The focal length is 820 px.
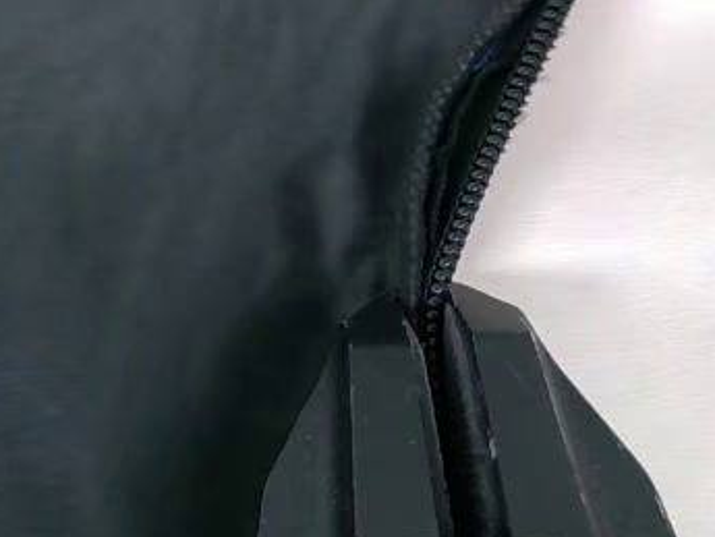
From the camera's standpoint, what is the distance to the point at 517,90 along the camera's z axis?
0.289ft

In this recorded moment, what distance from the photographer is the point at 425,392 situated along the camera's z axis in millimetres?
72

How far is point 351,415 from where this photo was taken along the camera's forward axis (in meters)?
0.070

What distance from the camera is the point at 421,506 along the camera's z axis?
62 mm

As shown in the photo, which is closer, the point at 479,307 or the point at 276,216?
the point at 479,307

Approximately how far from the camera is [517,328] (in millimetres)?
78

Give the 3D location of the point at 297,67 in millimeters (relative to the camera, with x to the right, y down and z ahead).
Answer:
(-9, -32, 128)

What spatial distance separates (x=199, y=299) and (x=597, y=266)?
0.058 meters

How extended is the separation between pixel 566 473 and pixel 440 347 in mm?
20

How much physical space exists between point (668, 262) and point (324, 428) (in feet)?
0.218

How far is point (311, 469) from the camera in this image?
6.7 centimetres

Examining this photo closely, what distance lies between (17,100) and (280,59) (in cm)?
5.1

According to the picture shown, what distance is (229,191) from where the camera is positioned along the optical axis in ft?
0.409

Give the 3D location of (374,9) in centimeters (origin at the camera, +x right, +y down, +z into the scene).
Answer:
(0.3, -4.1, 12.7)

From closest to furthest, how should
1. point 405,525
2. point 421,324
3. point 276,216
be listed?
point 405,525, point 421,324, point 276,216

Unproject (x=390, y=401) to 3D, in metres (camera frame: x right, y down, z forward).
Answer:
(0.003, 0.011, 0.071)

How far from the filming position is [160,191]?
13.0 cm

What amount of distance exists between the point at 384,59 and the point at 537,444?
7.4 cm

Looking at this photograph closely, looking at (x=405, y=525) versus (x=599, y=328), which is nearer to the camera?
(x=405, y=525)

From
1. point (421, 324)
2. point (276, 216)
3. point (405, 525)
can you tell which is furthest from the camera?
point (276, 216)

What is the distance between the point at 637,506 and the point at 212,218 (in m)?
0.079

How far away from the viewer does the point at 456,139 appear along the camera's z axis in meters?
0.091
